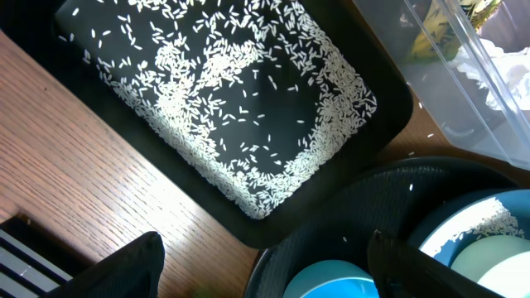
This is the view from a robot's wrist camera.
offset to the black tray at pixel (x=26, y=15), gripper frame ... Left 18cm / up 7cm / forward 15cm.
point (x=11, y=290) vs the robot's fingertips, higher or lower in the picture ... Lower.
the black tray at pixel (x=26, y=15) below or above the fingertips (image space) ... Above.
